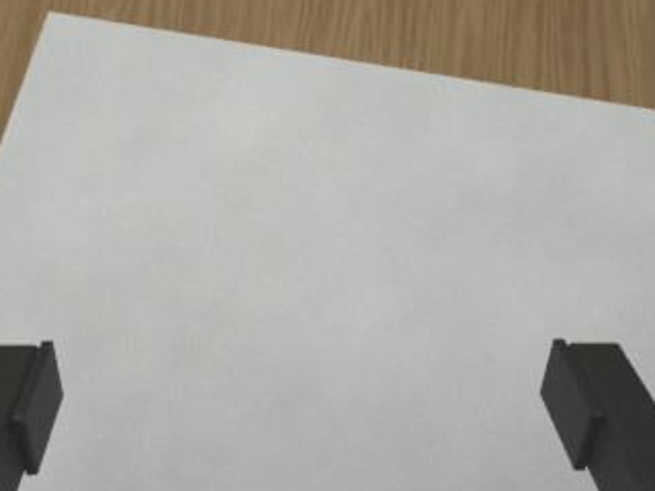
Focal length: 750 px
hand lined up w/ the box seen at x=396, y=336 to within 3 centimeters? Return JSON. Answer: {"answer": false}
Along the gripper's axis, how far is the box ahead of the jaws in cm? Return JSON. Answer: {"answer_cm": 5.8}
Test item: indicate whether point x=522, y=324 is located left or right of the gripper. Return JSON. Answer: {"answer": "right"}
